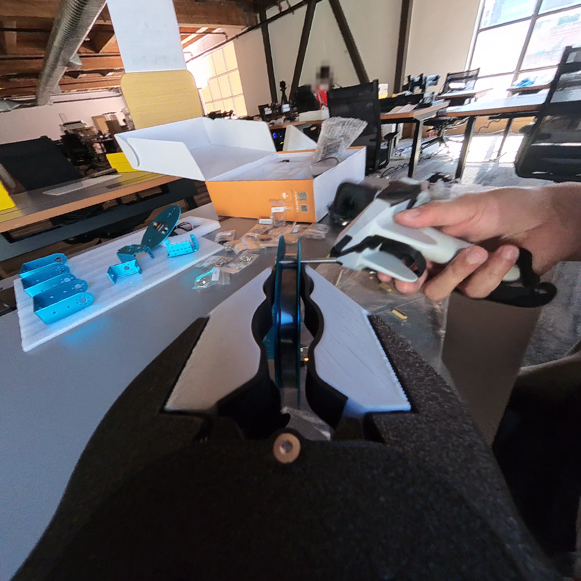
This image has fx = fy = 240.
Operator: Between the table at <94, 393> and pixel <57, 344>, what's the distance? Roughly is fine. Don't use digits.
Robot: Thirteen centimetres
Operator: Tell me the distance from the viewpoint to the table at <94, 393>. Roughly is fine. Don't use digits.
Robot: Twenty-five centimetres
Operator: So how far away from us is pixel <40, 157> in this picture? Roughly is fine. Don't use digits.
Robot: One hundred sixty-two centimetres
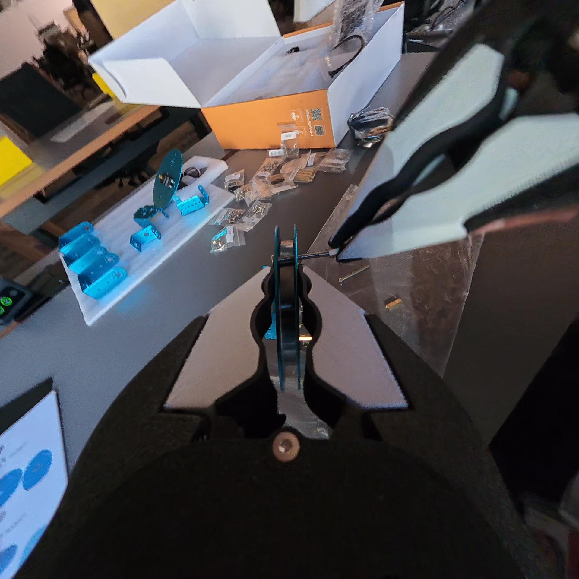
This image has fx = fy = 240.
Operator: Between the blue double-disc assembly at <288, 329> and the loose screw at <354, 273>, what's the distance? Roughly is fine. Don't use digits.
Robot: Sixteen centimetres
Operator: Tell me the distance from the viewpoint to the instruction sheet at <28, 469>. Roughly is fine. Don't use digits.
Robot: Twenty-seven centimetres
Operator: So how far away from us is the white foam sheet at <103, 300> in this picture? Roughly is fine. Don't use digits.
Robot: Thirty-nine centimetres
